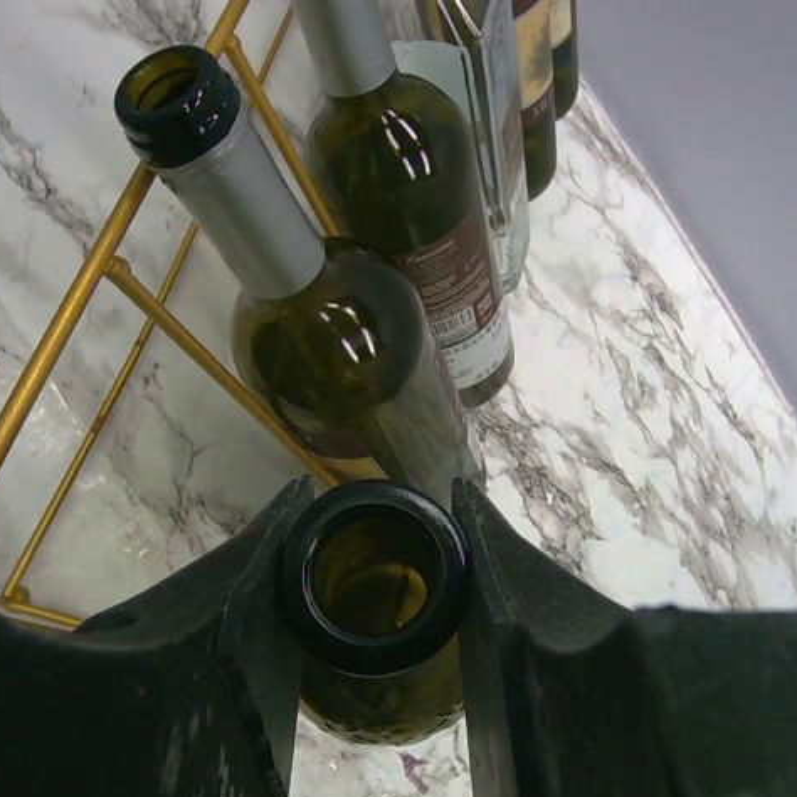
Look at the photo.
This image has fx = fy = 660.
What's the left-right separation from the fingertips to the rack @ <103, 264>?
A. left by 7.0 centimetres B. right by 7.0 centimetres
A.
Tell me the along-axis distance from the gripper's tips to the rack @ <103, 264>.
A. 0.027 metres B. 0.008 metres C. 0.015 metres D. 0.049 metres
D.
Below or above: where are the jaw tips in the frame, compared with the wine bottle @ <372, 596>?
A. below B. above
B.
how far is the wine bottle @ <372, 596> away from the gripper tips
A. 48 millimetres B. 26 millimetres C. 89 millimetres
B.
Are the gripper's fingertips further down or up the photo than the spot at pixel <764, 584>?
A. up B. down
A.
